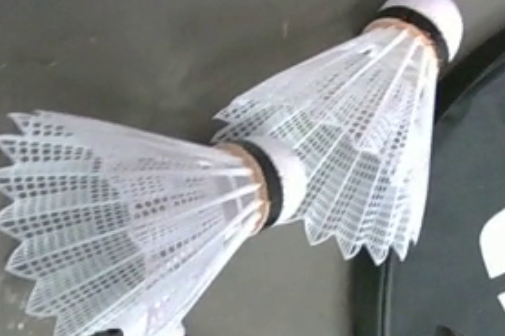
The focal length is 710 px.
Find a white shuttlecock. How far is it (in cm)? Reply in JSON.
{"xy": [353, 109], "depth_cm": 18.0}
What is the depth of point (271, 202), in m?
0.18
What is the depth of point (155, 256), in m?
0.17
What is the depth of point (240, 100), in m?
0.18
